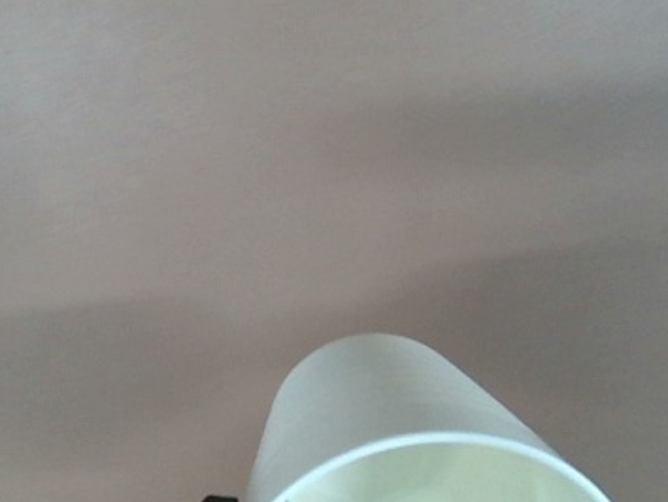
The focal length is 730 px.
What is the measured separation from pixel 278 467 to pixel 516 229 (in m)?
0.227

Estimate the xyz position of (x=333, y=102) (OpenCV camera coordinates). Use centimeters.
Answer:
(-0.1, -6.4, 32.1)

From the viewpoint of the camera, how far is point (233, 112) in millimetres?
317

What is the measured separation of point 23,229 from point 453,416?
247 mm

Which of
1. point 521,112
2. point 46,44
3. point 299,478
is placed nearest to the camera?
point 299,478

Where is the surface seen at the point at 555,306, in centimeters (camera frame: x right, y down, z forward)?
(10.3, 2.6, 34.9)

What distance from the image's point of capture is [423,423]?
0.426 ft

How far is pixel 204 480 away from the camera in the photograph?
35.0 centimetres

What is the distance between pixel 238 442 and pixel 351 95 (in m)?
0.171

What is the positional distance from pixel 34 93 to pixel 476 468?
0.235m

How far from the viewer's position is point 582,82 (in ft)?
1.080

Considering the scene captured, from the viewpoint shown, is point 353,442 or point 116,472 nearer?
point 353,442

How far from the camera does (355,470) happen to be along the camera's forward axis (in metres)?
0.230

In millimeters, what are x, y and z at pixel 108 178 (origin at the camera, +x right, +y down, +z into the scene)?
(-100, -32, 318)

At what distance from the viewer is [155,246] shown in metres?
0.326

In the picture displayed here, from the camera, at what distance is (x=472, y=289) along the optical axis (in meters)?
0.344

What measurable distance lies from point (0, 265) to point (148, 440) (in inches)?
4.23

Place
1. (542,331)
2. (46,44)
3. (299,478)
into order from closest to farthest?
(299,478)
(46,44)
(542,331)

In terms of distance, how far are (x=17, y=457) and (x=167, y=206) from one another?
0.474 feet

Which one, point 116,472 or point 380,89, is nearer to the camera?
point 380,89

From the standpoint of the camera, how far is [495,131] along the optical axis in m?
0.330

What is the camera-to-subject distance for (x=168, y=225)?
1.065 feet

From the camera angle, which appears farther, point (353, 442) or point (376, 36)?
point (376, 36)
